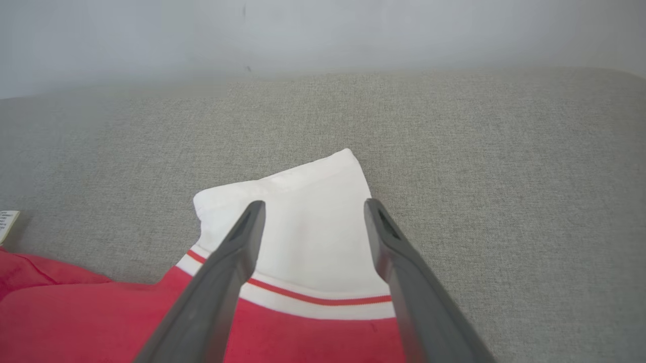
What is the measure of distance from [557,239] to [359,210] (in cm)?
13.1

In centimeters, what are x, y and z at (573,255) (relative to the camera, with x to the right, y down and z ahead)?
(15.9, 3.6, 15.1)

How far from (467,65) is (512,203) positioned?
0.291 m

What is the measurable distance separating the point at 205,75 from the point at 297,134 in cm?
31.2

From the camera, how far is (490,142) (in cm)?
19.3

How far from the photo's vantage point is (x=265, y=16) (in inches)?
12.90

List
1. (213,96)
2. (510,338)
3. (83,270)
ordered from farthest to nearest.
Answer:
1. (213,96)
2. (83,270)
3. (510,338)

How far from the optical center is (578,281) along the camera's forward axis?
0.145m

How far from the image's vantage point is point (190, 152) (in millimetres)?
223

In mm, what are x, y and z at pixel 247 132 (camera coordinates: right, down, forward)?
(-69, -61, 225)

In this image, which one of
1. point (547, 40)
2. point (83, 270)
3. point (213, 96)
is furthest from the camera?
point (547, 40)

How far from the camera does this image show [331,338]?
13.9cm

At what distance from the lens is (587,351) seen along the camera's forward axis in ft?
0.427

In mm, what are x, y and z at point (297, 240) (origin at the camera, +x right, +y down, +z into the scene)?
(-18, 28, 173)

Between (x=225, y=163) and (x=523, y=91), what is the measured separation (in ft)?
0.895

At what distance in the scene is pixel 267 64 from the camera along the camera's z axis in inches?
15.40

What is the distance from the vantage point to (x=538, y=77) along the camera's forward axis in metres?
0.225

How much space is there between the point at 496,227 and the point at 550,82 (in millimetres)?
169

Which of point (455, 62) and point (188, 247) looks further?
point (455, 62)

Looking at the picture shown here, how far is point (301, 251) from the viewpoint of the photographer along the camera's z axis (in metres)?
0.170

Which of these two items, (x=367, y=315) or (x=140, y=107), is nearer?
(x=367, y=315)

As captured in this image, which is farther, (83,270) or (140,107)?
(140,107)

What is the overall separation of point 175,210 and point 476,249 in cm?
22.1
